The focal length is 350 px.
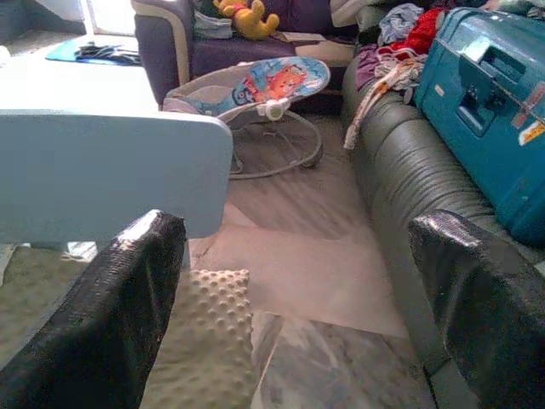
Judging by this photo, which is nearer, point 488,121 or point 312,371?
point 488,121

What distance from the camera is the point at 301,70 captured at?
144.1 centimetres

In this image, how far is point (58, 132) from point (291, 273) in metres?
0.787

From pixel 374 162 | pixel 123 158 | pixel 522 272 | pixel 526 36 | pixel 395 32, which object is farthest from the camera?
pixel 395 32

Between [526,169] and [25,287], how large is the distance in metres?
0.793

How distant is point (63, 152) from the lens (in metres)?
0.449

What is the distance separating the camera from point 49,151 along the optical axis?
445 millimetres

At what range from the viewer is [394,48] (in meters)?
1.186

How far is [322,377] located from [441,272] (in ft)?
2.907

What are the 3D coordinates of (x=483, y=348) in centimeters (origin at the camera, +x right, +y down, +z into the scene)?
(4.3, 3.0, 7.2)

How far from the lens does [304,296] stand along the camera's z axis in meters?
1.024

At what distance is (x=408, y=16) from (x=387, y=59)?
20.3 cm

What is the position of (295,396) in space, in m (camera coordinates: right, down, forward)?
(0.053, 0.461, 0.828)

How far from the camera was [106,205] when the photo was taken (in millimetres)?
499

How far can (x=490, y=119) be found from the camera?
2.226ft

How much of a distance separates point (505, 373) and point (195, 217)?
0.490 metres

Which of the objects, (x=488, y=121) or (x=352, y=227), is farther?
(x=352, y=227)

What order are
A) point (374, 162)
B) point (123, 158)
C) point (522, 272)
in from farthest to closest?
point (374, 162), point (123, 158), point (522, 272)

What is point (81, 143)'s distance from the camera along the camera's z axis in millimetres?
446

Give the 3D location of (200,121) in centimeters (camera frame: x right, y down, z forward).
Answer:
(-9.6, -10.7, 45.8)

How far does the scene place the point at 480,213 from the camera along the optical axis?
2.179 ft

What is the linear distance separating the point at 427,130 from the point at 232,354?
2.445 feet
